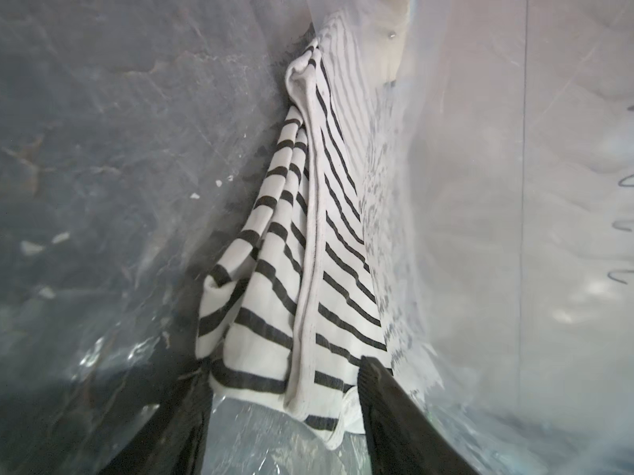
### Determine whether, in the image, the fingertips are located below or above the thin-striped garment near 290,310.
Below

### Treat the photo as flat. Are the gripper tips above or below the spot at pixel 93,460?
Above

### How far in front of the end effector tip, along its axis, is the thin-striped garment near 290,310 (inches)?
About 0.9 in

